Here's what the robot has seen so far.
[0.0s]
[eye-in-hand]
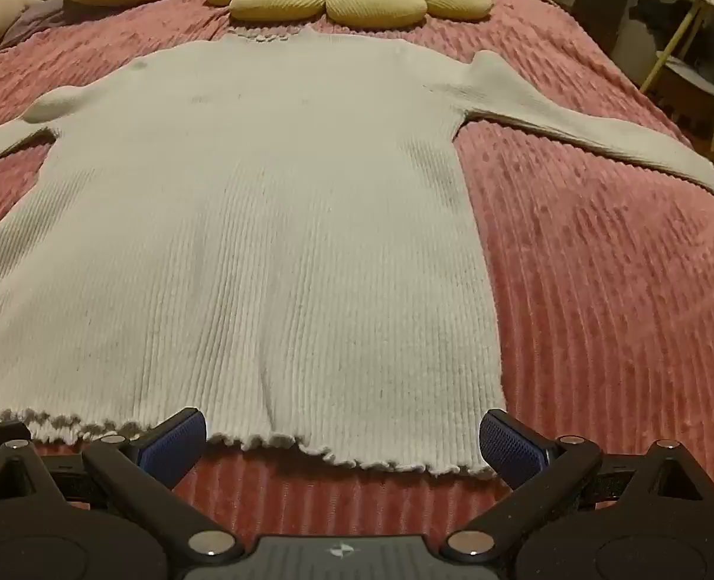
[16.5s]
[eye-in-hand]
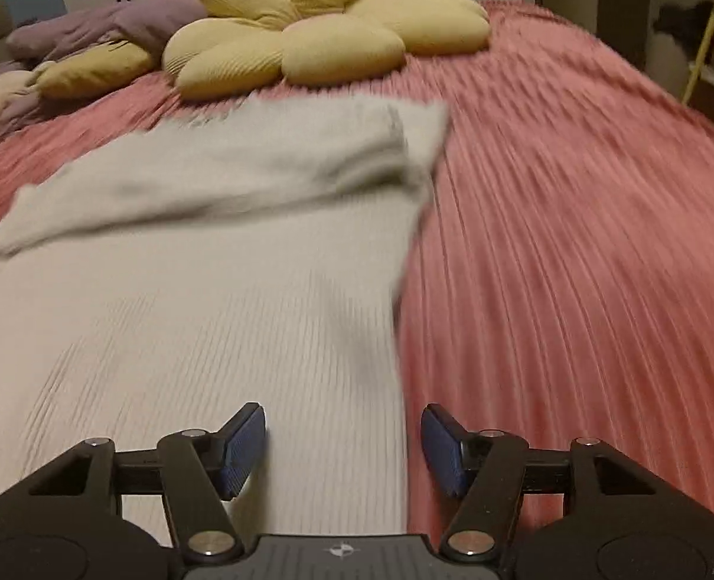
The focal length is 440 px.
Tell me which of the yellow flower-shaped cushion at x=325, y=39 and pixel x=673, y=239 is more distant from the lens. yellow flower-shaped cushion at x=325, y=39
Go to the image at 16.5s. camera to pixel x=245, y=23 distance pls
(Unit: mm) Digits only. 621
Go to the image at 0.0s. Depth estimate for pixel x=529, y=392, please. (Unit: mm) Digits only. 233
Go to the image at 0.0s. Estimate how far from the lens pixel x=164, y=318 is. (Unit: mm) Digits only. 243
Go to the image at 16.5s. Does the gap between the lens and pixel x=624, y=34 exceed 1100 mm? Yes
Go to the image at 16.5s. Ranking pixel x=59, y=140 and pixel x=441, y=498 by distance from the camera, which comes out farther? pixel x=59, y=140
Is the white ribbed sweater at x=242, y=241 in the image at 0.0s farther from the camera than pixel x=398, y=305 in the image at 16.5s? Yes
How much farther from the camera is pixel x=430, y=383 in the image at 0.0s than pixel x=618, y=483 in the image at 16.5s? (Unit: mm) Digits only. 155
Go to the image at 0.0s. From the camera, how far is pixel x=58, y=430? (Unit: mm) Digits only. 206
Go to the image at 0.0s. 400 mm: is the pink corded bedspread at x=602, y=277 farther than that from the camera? No
